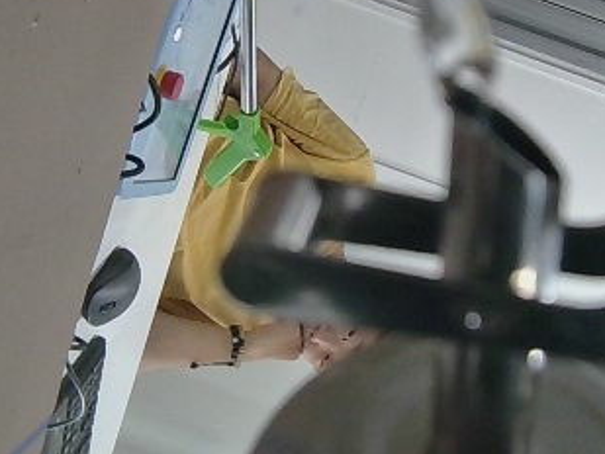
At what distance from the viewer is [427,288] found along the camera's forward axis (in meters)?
0.148

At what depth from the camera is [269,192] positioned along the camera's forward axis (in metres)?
0.175

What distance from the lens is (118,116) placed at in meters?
0.587

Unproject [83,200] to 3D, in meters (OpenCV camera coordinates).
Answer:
(-0.139, -0.017, 0.588)

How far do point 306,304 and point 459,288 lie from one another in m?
0.026

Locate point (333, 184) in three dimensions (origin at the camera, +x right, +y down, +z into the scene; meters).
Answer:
(0.006, -0.008, 0.178)

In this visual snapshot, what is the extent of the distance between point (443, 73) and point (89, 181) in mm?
455

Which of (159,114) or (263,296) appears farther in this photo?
(159,114)

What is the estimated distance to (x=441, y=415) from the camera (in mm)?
155

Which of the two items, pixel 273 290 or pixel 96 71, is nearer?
pixel 273 290

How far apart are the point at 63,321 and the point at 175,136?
42.7 centimetres

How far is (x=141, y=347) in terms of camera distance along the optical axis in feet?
4.720

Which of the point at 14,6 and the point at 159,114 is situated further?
the point at 159,114

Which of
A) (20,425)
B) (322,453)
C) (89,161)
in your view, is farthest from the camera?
(20,425)

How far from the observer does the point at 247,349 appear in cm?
157.9

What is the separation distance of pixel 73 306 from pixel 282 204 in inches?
19.98

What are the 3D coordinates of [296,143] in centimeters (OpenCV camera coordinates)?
(-1.0, -14.8, 160.1)

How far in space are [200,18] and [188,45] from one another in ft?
0.108

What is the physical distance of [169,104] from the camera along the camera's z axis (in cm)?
95.9

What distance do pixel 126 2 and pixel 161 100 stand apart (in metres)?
0.398

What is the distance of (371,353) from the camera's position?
179 millimetres

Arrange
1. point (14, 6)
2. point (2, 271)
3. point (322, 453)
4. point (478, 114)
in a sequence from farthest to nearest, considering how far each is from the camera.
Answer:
1. point (2, 271)
2. point (14, 6)
3. point (322, 453)
4. point (478, 114)

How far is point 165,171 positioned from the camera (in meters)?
1.040
